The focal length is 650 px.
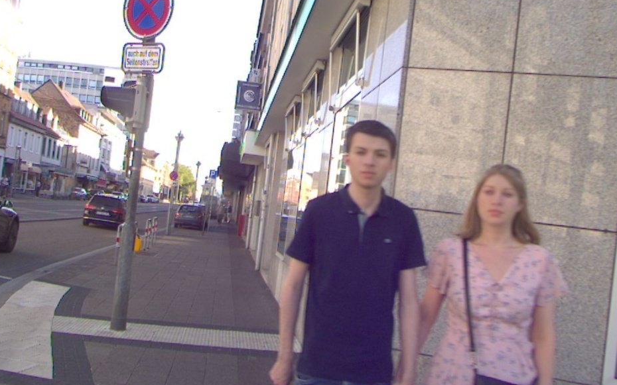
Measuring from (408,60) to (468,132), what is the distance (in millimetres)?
592

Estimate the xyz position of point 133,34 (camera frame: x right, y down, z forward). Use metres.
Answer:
(-1.89, -1.64, 7.03)

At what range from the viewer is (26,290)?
9.17m

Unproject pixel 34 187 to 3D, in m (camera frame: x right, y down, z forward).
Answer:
(-31.56, -0.58, 74.46)

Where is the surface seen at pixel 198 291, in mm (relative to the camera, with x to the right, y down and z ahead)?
(-1894, 1641, 11106)

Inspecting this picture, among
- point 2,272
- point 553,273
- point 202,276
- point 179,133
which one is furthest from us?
point 179,133

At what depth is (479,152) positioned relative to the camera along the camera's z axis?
13.3 ft

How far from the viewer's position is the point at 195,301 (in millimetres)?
10001

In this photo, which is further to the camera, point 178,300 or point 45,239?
point 45,239

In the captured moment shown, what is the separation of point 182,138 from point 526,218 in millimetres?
27586

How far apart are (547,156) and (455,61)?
0.78 meters

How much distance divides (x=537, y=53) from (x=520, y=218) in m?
2.02

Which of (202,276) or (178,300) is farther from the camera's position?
(202,276)

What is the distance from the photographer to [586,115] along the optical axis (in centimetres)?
390

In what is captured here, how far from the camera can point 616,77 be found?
3870mm

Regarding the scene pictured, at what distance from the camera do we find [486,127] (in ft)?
13.3

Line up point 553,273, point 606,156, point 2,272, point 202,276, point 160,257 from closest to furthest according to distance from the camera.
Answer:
1. point 553,273
2. point 606,156
3. point 2,272
4. point 202,276
5. point 160,257

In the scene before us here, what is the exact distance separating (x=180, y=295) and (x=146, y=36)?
4708 mm

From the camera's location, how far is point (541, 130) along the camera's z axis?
395 centimetres

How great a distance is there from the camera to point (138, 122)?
666cm

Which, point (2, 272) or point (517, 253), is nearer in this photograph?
point (517, 253)

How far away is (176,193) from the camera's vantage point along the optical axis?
2869cm

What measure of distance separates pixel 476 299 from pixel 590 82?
219cm
